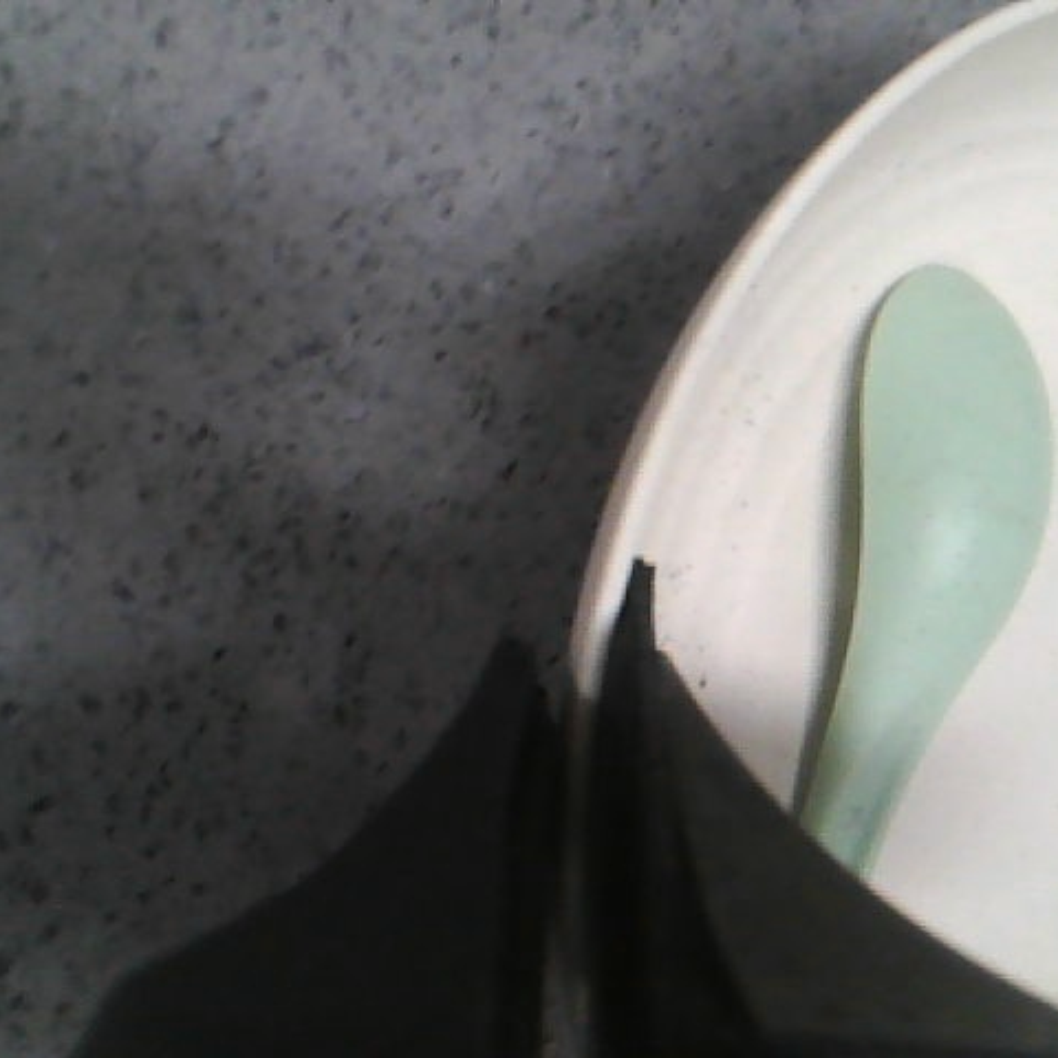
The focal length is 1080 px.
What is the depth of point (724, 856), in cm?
7.8
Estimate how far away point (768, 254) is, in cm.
14.4
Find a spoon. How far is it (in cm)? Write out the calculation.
Pixel: (955, 424)
Opposite edges: (900, 792), (979, 285)
Apparent size = sqrt((979 - 900)^2 + (792 - 285)^2) = 513 px
True size ≈ 9.1 cm
Depth = focal length * true size / apparent size = 1080 * 9.1 / 513 = 19.2 cm
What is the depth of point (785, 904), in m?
0.072
